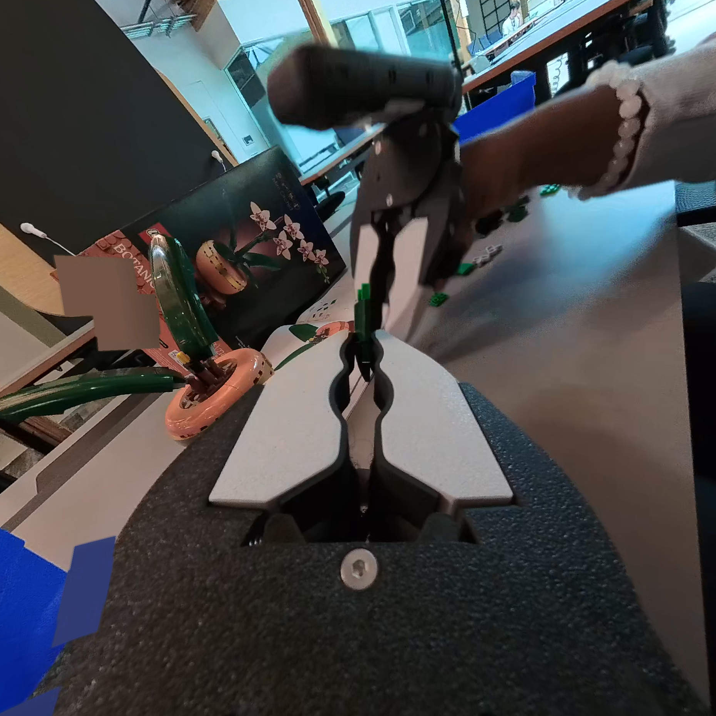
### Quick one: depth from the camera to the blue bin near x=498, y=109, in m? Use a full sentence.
The blue bin near x=498, y=109 appears at a camera distance of 0.352 m.

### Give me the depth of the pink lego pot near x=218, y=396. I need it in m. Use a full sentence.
The camera is separated from the pink lego pot near x=218, y=396 by 0.197 m.

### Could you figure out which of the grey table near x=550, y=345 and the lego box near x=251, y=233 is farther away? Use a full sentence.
Between the grey table near x=550, y=345 and the lego box near x=251, y=233, the more distant from the lens is the lego box.

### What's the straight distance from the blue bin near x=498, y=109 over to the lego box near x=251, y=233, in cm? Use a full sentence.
The distance of the blue bin near x=498, y=109 from the lego box near x=251, y=233 is about 32.3 cm.

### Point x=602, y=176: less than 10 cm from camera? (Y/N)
N.

